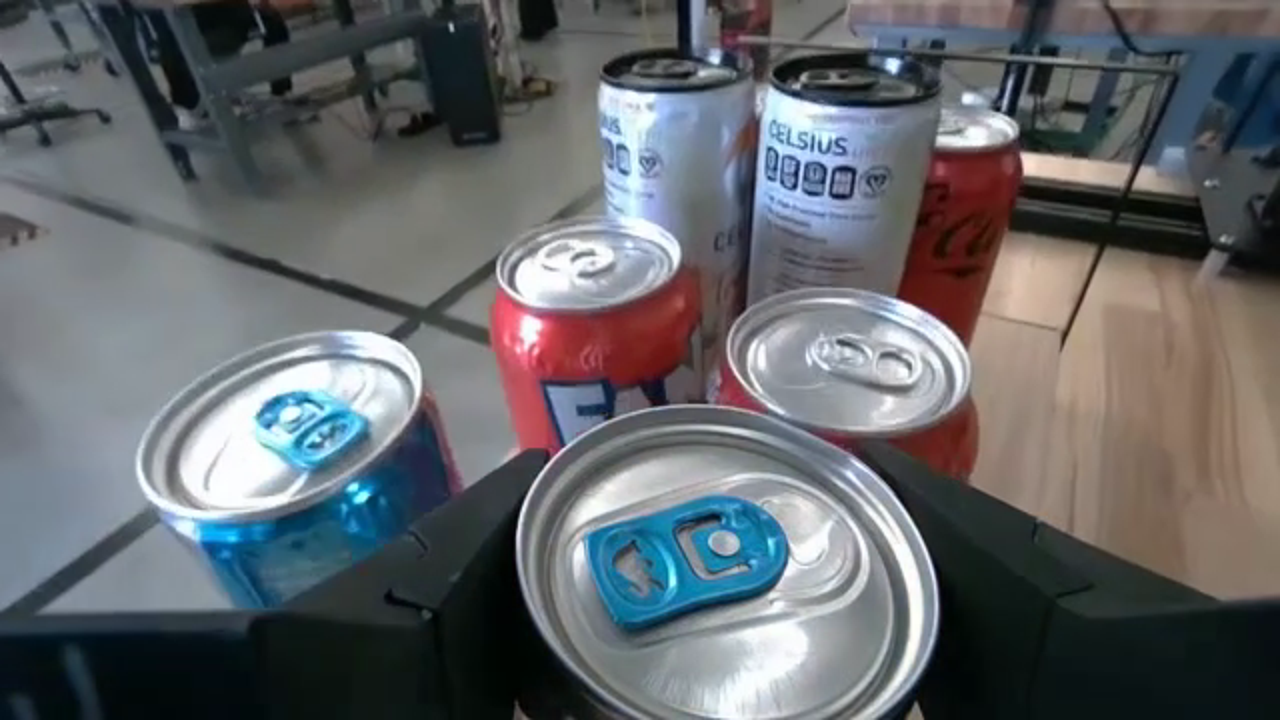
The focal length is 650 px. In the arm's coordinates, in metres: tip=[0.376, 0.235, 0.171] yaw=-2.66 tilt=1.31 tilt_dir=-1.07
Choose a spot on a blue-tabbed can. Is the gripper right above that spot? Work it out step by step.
Blue-tabbed can: at (725, 555)
Where the gripper would land: (704, 479)
Offset right in the picture ≈ 0.000 m
Offset up in the picture ≈ -0.023 m
Picture right, in the arm's axes = (cos(yaw), sin(yaw)) = (cos(-2.66), sin(-2.66)) = (-0.886, -0.463)
Picture up, in the arm's axes = (-sin(yaw), cos(yaw)) = (0.463, -0.886)
Move = offset right * picture right + offset up * picture up = 0.000 * (-0.886, -0.463) + (-0.023) * (0.463, -0.886) = (-0.011, 0.020) m
Goal = tip + move = (0.376, 0.235) + (-0.011, 0.020) = (0.365, 0.255) m
Distance to move = sqrt((-0.011)^2 + 0.020^2) = 0.023 m
Lined up (within 0.02 m)? 0.023 >= 0.02, so no
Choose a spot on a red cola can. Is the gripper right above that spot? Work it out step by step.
Red cola can: at (969, 201)
Where the gripper would land: (704, 479)
Offset right in the picture ≈ 0.115 m
Offset up in the picture ≈ 0.166 m
Picture right, in the arm's axes = (cos(yaw), sin(yaw)) = (cos(-2.66), sin(-2.66)) = (-0.886, -0.463)
Picture up, in the arm's axes = (-sin(yaw), cos(yaw)) = (0.463, -0.886)
Move = offset right * picture right + offset up * picture up = 0.115 * (-0.886, -0.463) + 0.166 * (0.463, -0.886) = (-0.025, -0.200) m
Goal = tip + move = (0.376, 0.235) + (-0.025, -0.200) = (0.351, 0.035) m
Distance to move = sqrt((-0.025)^2 + (-0.200)^2) = 0.202 m
Lined up (within 0.02 m)? 0.202 >= 0.02, so no
